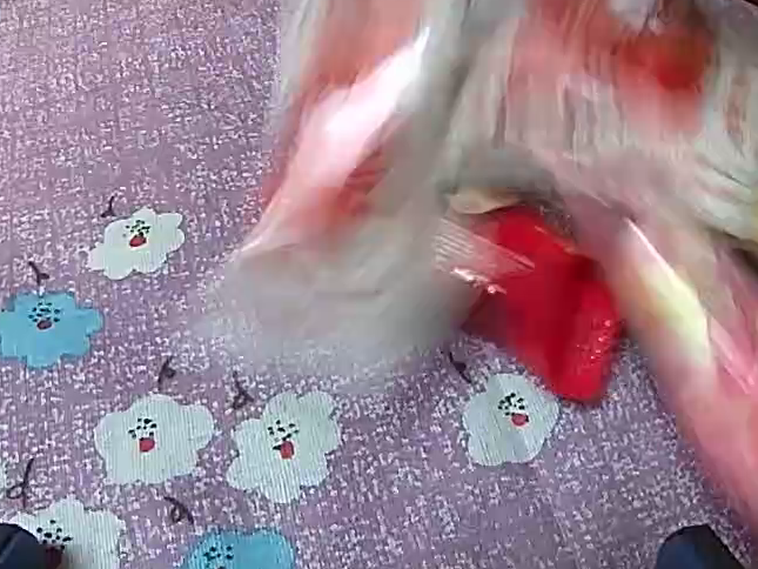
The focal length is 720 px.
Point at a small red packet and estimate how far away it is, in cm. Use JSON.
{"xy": [549, 306], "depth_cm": 12.6}
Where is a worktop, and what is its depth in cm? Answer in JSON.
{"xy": [147, 92], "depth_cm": 17.5}
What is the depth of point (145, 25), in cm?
19.3
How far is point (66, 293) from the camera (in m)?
0.14
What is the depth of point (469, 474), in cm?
12.1
